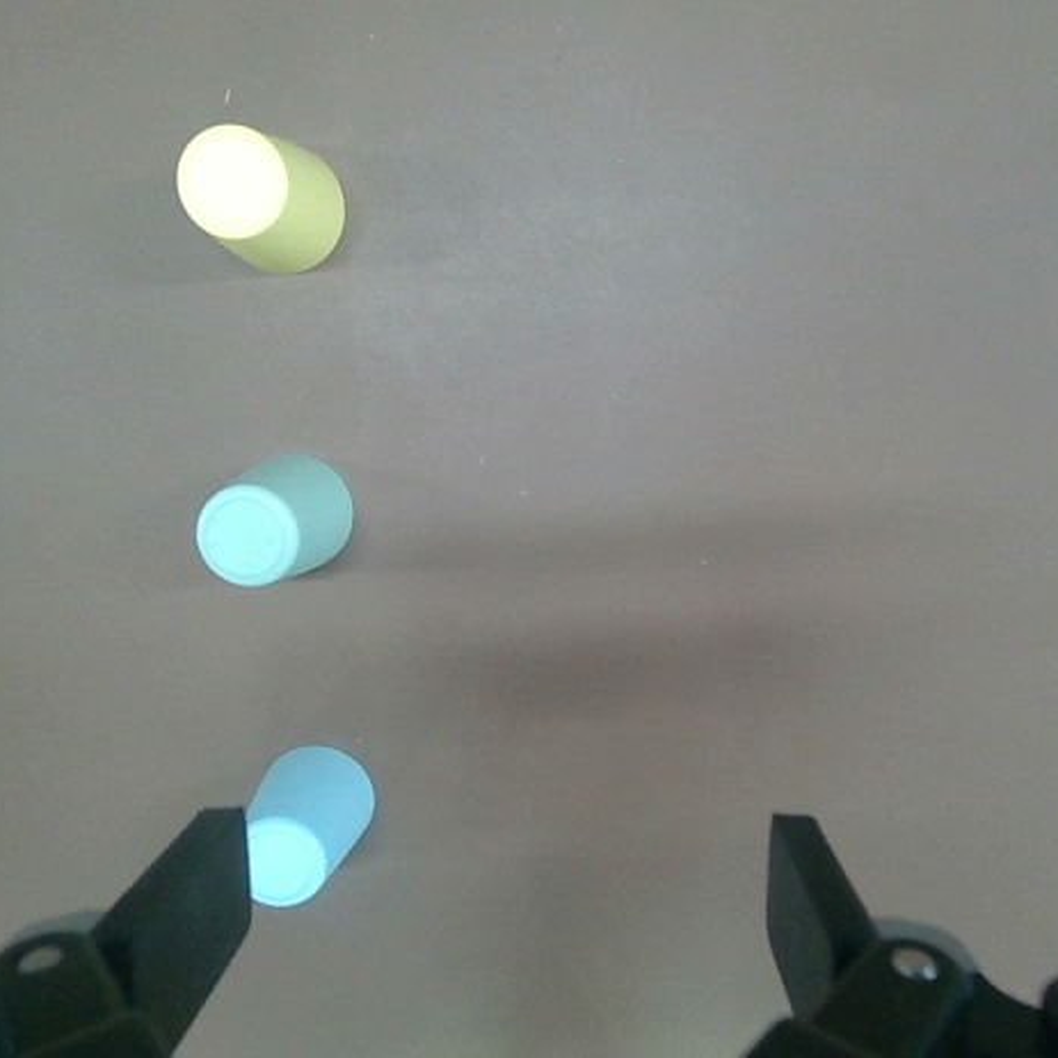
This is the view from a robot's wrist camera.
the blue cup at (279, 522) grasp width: 63 mm
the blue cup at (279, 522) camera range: 474 mm
